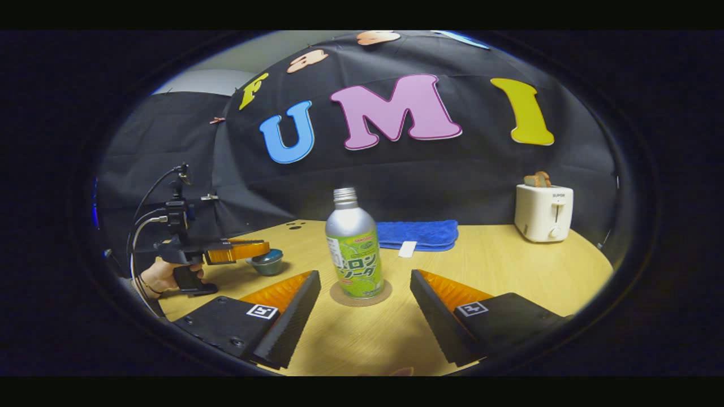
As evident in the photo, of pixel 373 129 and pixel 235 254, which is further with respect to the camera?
pixel 373 129

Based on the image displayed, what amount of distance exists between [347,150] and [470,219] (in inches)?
18.30

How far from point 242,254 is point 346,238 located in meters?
0.204

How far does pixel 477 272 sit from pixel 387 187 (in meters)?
0.383

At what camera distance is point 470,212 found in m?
0.442

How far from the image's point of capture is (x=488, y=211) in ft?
1.351

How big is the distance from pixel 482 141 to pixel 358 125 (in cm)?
37.6

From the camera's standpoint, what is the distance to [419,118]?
1.235ft

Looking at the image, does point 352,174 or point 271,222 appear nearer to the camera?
point 352,174

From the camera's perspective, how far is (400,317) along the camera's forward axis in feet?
0.575

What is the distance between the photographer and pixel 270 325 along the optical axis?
0.057 m

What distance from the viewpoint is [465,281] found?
0.214m

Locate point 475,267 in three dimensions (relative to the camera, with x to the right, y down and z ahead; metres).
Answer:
(0.205, 0.103, 0.244)

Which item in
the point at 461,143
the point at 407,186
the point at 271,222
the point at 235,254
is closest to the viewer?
the point at 235,254

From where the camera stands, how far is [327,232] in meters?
0.200

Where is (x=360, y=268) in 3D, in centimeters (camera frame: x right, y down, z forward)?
(-0.3, 7.1, 19.9)

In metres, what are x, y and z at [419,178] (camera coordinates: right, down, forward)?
(0.167, -0.128, 0.468)

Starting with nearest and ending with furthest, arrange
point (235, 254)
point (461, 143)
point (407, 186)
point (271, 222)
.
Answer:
point (235, 254) < point (461, 143) < point (407, 186) < point (271, 222)

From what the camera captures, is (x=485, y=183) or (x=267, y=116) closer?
(x=485, y=183)

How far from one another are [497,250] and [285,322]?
400 millimetres

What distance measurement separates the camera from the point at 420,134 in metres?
0.399

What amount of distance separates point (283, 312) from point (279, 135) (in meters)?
0.722

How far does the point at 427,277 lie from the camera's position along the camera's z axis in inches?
5.00
